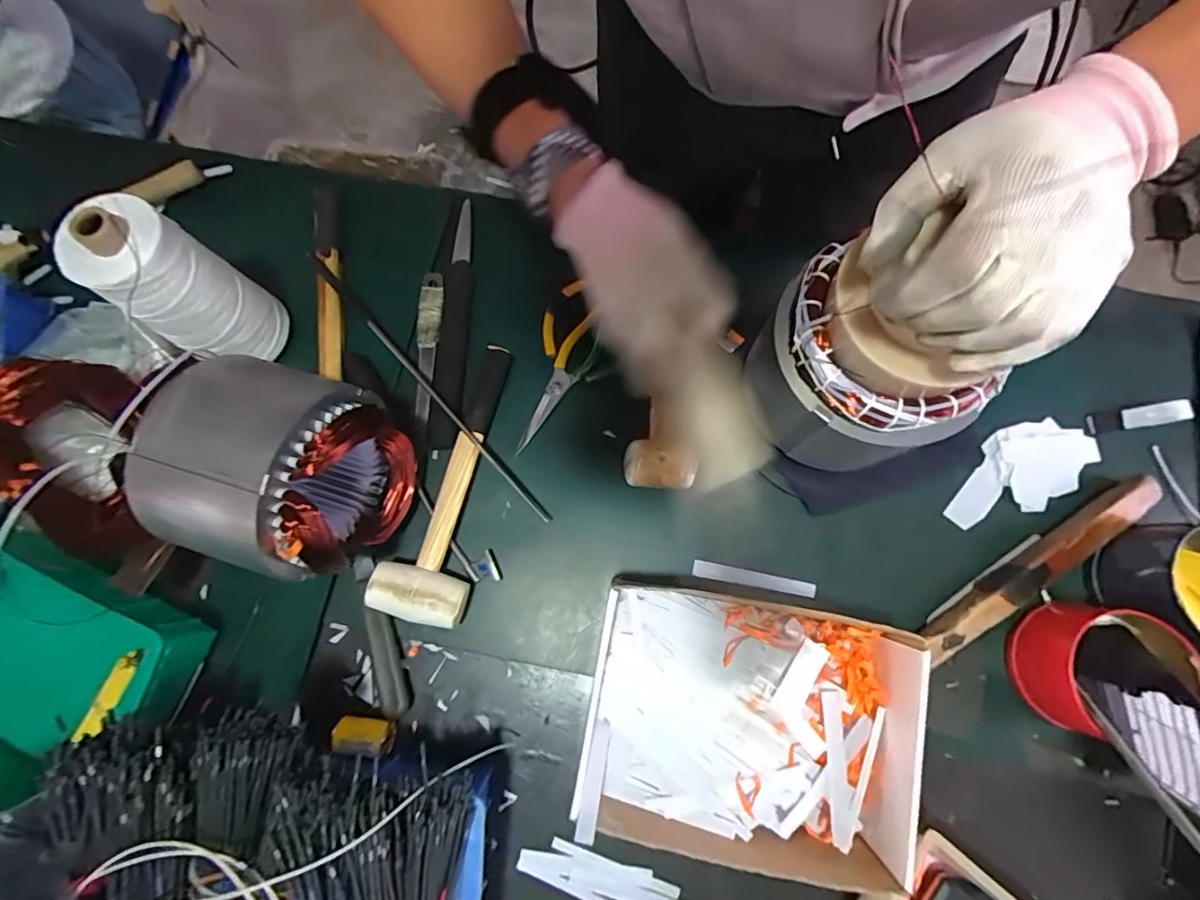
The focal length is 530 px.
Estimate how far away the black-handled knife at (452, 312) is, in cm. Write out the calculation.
Opposite edges: (466, 198), (439, 452)
Actual size across the line of sight: about 25.9 cm
Size in the image = sqrt((466 - 439)^2 + (452 - 198)^2) = 255 px
Distance from the camera = focal length * actual size / size in the image = 530 * 25.9 / 255 = 53.8 cm
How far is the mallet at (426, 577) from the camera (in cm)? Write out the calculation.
Opposite edges: (511, 355), (399, 618)
Actual size across the line of sight: about 26.2 cm
Size in the image = sqrt((511 - 399)^2 + (618 - 355)^2) = 286 px
Distance from the camera = focal length * actual size / size in the image = 530 * 26.2 / 286 = 48.6 cm
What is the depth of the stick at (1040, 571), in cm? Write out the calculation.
Opposite edges: (928, 649), (1154, 479)
Actual size across the line of sight: about 24.7 cm
Size in the image = sqrt((1154 - 928)^2 + (649 - 479)^2) = 283 px
Distance from the camera = focal length * actual size / size in the image = 530 * 24.7 / 283 = 46.3 cm
